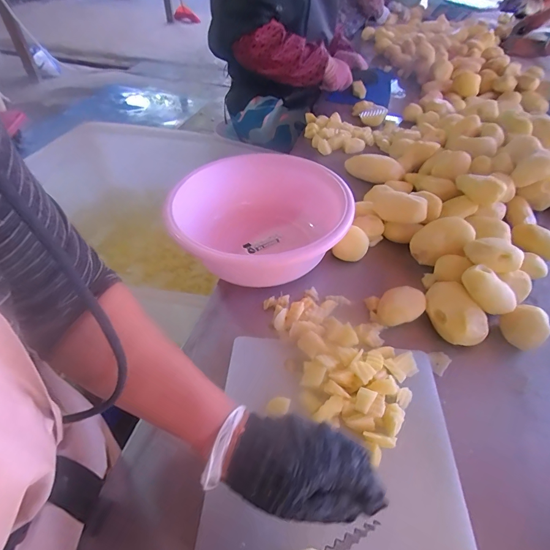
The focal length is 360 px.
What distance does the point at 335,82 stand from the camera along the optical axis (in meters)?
1.072

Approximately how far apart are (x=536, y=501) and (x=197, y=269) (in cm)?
96.7

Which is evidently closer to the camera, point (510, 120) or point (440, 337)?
point (440, 337)

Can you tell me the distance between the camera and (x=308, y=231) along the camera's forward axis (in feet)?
2.073

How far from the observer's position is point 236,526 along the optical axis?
0.330m

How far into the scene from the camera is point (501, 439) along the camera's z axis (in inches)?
15.55

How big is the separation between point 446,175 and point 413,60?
30.49 inches

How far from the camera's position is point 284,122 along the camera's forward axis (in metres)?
1.159

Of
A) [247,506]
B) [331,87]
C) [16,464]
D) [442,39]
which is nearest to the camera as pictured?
[16,464]

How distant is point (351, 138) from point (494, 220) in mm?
407

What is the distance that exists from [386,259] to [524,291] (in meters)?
0.203

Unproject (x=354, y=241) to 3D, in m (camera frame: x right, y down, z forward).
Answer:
(0.127, -0.054, 0.564)

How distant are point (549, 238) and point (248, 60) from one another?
2.658 ft

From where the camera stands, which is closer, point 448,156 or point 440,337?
point 440,337

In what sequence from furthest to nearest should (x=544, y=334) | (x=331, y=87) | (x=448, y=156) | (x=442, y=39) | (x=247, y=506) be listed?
(x=442, y=39)
(x=331, y=87)
(x=448, y=156)
(x=544, y=334)
(x=247, y=506)

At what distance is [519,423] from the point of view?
1.334 ft

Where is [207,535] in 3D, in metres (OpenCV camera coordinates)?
(-0.061, 0.236, 0.323)

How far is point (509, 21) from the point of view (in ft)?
6.088

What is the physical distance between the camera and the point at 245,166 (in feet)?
2.219

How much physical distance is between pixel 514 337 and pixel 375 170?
1.347 feet

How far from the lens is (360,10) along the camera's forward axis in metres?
1.727

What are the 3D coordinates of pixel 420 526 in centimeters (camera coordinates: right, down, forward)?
(13.6, 23.5, 33.3)

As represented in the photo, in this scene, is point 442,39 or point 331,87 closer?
point 331,87
